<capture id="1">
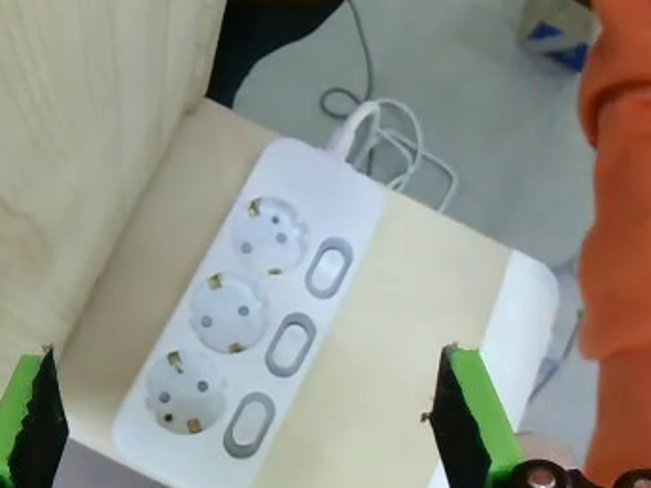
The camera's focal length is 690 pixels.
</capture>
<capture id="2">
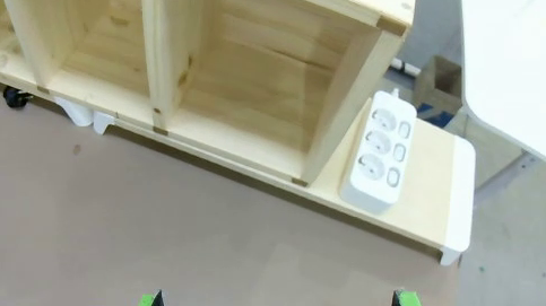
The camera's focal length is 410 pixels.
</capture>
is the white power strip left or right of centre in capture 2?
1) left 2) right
2)
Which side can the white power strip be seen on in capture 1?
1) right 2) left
2)
